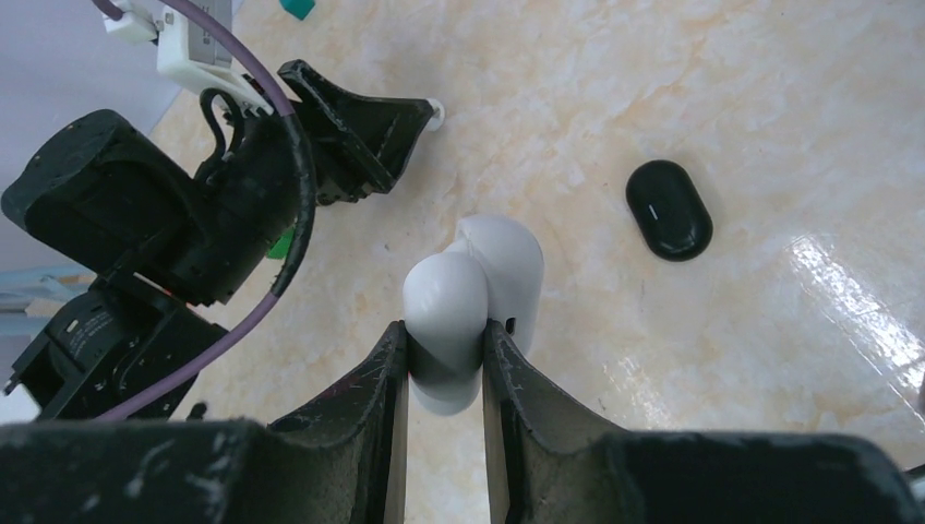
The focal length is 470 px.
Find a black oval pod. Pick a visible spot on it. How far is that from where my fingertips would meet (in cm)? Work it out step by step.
Where the fingertips would meet: at (450, 330), depth ≈ 14.9 cm
Black oval pod: at (663, 197), depth ≈ 29.0 cm
Forward = object depth − fingertip depth = 29.0 − 14.9 = 14.1 cm
Right of the fingertips ≈ 12.8 cm
Down from the fingertips ≈ -6.2 cm
Distance = √(forward² + right² + down²) = √(14.1² + 12.8² + (-6.2)²) = 20.0 cm
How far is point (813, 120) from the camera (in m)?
0.273
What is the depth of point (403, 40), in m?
0.440
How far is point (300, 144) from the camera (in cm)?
26.6
